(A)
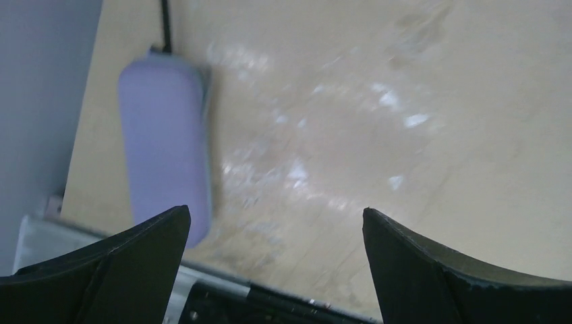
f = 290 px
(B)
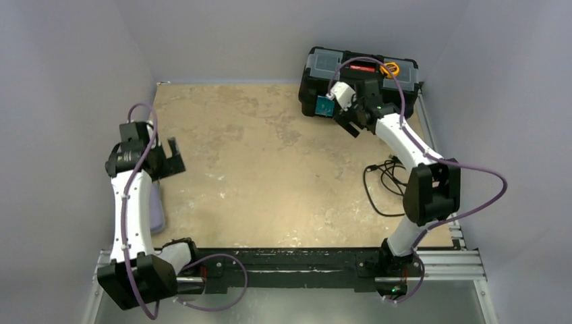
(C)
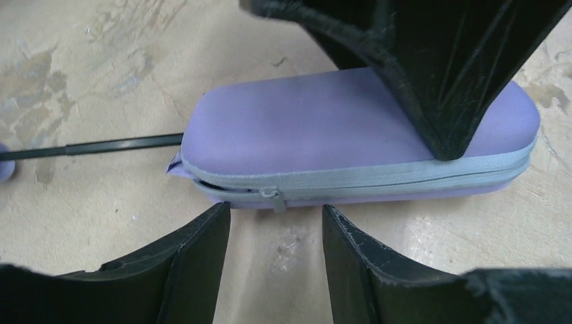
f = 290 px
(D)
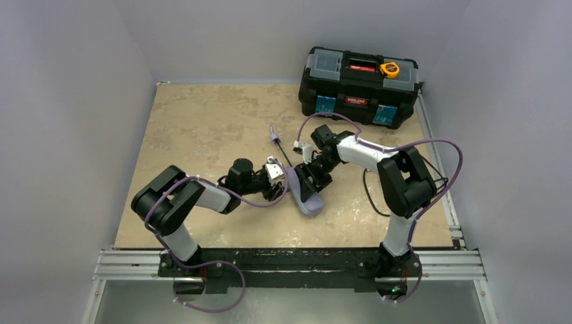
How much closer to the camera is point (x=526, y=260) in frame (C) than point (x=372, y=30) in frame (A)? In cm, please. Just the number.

10.9

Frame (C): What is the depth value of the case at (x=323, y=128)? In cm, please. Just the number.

13.2

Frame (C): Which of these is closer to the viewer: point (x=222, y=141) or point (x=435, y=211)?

point (x=222, y=141)

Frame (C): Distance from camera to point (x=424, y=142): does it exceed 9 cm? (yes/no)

Yes.

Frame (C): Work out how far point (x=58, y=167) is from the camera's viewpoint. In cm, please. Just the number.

19.4

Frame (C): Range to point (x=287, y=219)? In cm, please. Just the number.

17.8

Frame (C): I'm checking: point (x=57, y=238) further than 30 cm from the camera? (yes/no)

No.

